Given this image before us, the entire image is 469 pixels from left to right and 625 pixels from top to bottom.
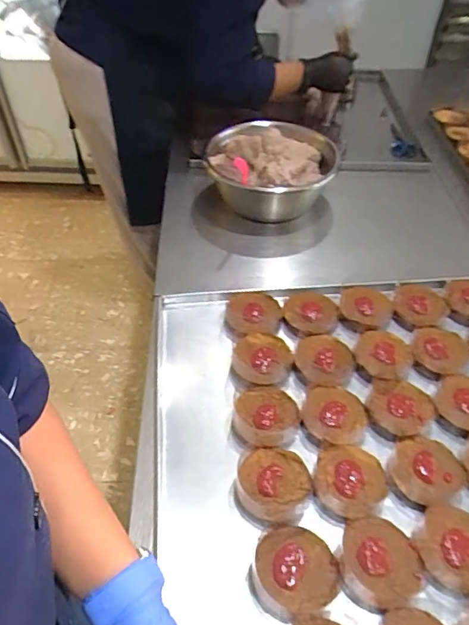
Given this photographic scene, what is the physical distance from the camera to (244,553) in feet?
1.983

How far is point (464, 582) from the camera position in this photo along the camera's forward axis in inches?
20.85

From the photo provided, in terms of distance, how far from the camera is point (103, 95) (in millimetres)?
1102

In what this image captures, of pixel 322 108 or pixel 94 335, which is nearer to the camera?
pixel 322 108

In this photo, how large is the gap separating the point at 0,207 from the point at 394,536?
2.041m

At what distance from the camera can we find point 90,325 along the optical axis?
1705mm

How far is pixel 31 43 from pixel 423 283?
69.47 inches

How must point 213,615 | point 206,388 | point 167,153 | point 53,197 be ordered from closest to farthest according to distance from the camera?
1. point 213,615
2. point 206,388
3. point 167,153
4. point 53,197

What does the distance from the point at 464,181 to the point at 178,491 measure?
35.41 inches

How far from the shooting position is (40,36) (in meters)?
1.771

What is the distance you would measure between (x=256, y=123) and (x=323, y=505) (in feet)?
2.687

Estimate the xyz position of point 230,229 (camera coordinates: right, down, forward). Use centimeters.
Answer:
(-0.8, -18.0, 101.1)

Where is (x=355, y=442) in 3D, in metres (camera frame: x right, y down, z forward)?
(0.167, 0.179, 0.643)

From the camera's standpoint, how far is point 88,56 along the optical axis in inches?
42.09

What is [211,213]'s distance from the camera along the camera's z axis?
101.9cm

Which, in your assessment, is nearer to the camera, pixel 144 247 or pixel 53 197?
pixel 144 247

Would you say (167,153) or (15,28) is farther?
(15,28)

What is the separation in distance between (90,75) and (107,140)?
15.6 cm

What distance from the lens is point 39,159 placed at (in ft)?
6.509

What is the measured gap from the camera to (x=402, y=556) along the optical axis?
0.542 meters

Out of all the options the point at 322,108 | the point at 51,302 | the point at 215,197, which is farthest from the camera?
the point at 51,302

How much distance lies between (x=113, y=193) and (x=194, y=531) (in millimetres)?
995

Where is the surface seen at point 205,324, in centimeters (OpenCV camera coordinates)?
(-5.1, 2.1, 81.0)
